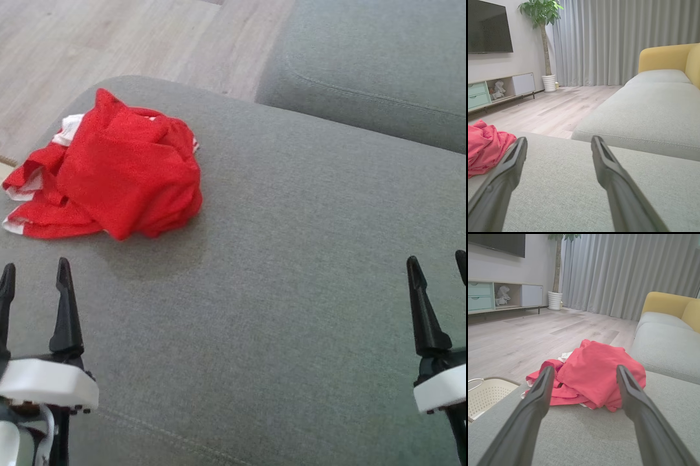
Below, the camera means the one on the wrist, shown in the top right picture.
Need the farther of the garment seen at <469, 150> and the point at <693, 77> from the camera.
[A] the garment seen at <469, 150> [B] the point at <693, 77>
[B]
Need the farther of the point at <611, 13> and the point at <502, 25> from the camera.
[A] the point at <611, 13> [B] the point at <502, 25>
[A]
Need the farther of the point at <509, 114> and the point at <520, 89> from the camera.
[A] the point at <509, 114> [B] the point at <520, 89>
[B]
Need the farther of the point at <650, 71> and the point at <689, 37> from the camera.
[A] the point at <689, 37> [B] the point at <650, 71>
[A]
